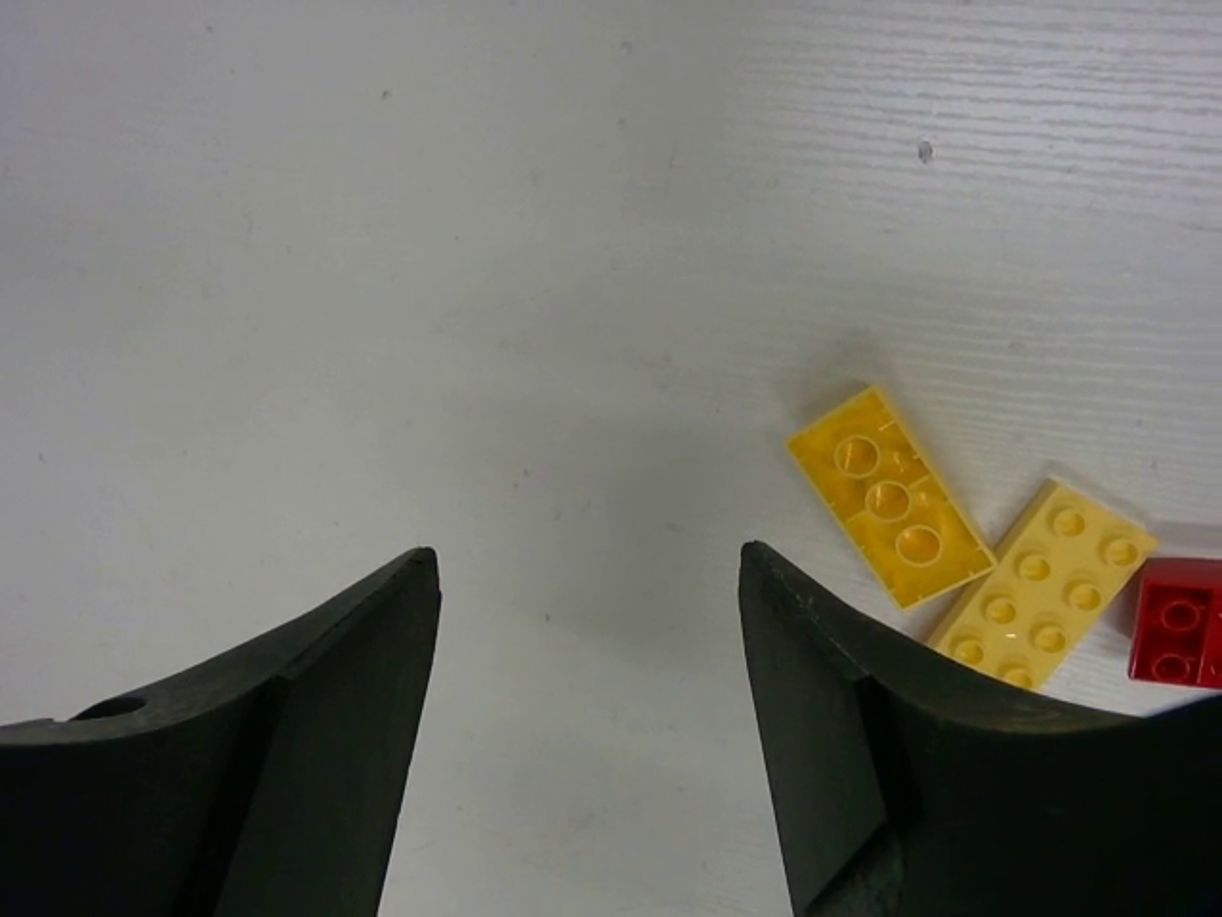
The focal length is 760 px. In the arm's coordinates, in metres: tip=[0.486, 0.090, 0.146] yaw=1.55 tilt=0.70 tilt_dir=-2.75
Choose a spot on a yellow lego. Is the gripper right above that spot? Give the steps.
Yellow lego: pixel (860, 457)
Where the gripper would land: (707, 442)
Offset right in the image ≈ 0.049 m
Offset up in the image ≈ 0.003 m
Image right, in the arm's axes = (cos(yaw), sin(yaw)) = (cos(1.55), sin(1.55)) = (0.021, 1.000)
Image up, in the arm's axes = (-sin(yaw), cos(yaw)) = (-1.000, 0.021)
Move = offset right · image right + offset up · image up = 0.049 · (0.021, 1.000) + 0.003 · (-1.000, 0.021) = (-0.002, 0.049) m
Goal = tip + move = (0.486, 0.090) + (-0.002, 0.049) = (0.484, 0.139) m
Distance to move = √((-0.002)² + 0.049²) = 0.049 m
Lined up (within 0.02 m)? 0.049 ≥ 0.02, so no
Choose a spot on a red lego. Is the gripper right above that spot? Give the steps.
Red lego: pixel (1177, 635)
Where the gripper would land: (707, 442)
Offset right in the image ≈ 0.135 m
Offset up in the image ≈ -0.042 m
Image right, in the arm's axes = (cos(yaw), sin(yaw)) = (cos(1.55), sin(1.55)) = (0.021, 1.000)
Image up, in the arm's axes = (-sin(yaw), cos(yaw)) = (-1.000, 0.021)
Move = offset right · image right + offset up · image up = 0.135 · (0.021, 1.000) + (-0.042) · (-1.000, 0.021) = (0.045, 0.134) m
Goal = tip + move = (0.486, 0.090) + (0.045, 0.134) = (0.531, 0.224) m
Distance to move = √(0.045² + 0.134²) = 0.141 m
Lined up (within 0.02 m)? 0.141 ≥ 0.02, so no
